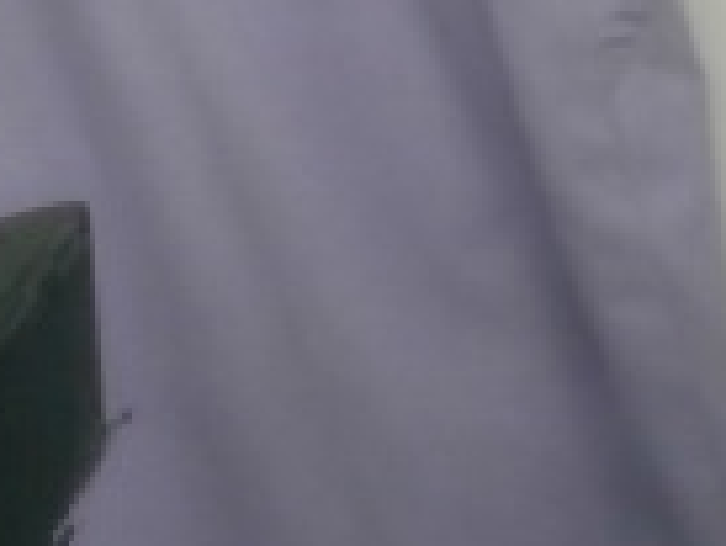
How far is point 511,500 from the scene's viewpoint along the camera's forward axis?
17.4 centimetres

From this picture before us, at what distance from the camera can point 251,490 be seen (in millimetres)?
176

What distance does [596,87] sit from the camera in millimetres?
213

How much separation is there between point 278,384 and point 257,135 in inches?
2.03

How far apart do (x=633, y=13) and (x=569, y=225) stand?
5.3cm

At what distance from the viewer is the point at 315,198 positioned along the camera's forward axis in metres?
0.21

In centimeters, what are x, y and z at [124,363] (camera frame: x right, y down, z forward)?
(-3.9, 1.5, 19.0)

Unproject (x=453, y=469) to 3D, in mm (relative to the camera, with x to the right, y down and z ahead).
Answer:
(14, 30, 177)

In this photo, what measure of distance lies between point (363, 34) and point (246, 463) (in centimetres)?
9.2

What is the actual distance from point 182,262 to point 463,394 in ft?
0.18

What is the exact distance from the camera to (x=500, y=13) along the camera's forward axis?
21.9 cm

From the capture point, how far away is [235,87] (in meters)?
0.22

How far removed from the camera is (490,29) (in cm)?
22.0

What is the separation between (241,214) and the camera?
0.675 feet

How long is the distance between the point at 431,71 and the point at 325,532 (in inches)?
3.67

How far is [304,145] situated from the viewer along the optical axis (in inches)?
8.44

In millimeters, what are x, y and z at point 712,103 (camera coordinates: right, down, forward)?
(69, -33, 224)

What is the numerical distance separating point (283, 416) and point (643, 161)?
8.0 centimetres
